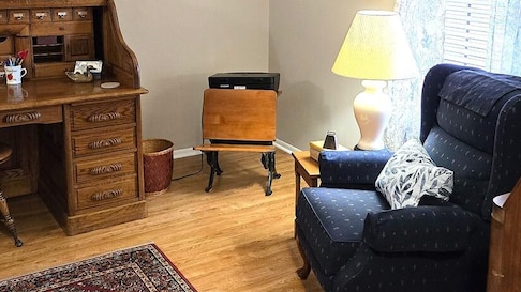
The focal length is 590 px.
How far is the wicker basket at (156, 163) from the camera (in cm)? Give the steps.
Edge pixels: (157, 138), (159, 192)
True size ≈ 34.4 cm
Size in the image = sqrt((159 - 157)^2 + (192 - 138)^2) = 54 px
Distance from the camera = focal length * true size / size in the image = 590 * 34.4 / 54 = 375.9 cm
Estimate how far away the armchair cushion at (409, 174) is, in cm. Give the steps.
Edge pixels: (375, 181), (453, 181)
True size ≈ 32.6 cm
Size in the image = 453 - 375 = 78 px
Distance from the camera = focal length * true size / size in the image = 590 * 32.6 / 78 = 246.6 cm
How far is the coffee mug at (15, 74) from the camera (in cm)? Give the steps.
Edge pixels: (4, 74), (26, 74)
True size ≈ 12.8 cm
Size in the image = 26 - 4 = 22 px
Distance from the camera = focal length * true size / size in the image = 590 * 12.8 / 22 = 343.3 cm
